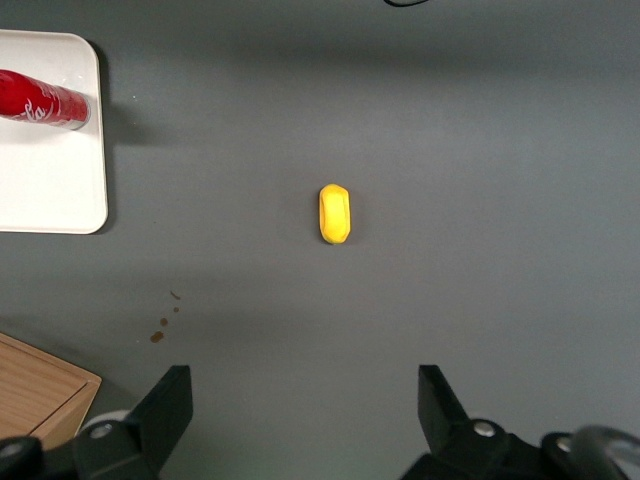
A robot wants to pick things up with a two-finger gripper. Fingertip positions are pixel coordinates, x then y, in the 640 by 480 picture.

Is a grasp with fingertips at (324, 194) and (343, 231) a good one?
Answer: No

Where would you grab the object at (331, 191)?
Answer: [[313, 214], [355, 212]]

